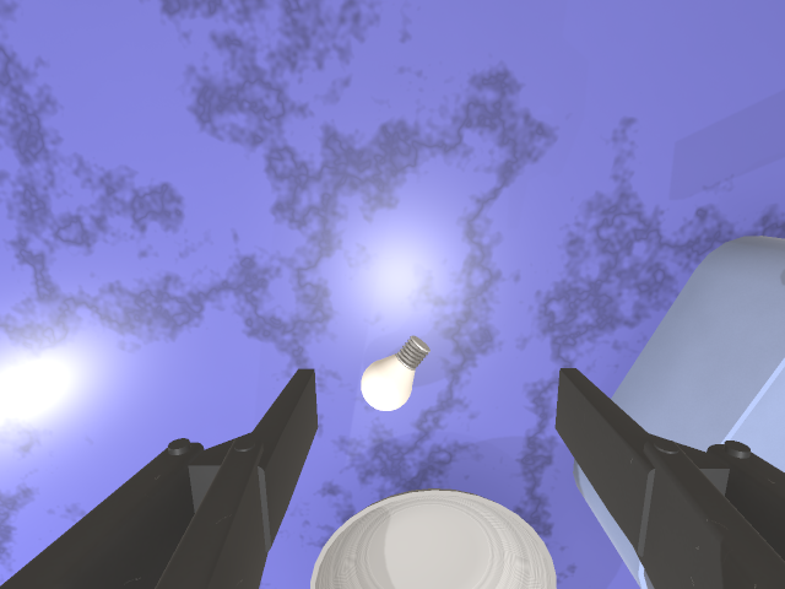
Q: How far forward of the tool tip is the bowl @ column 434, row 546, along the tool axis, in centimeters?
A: 10.0 cm
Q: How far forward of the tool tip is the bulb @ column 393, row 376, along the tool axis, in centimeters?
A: 7.6 cm
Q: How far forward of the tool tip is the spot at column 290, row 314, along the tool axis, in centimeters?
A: 9.8 cm
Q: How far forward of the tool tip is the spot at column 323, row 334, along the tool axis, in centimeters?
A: 9.9 cm
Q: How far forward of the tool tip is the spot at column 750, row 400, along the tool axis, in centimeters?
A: 3.4 cm
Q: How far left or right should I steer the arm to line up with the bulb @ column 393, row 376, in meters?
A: left 0.017 m
